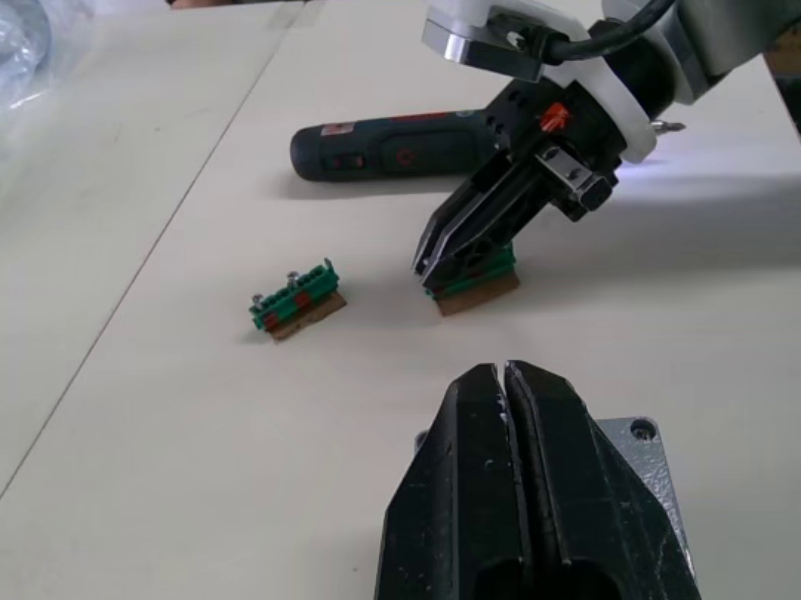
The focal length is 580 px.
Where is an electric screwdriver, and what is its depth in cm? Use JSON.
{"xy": [413, 145], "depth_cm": 34.2}
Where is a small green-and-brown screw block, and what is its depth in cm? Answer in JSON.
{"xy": [471, 282], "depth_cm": 30.0}
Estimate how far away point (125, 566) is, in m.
0.239
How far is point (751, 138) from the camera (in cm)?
35.0
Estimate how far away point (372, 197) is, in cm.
36.7
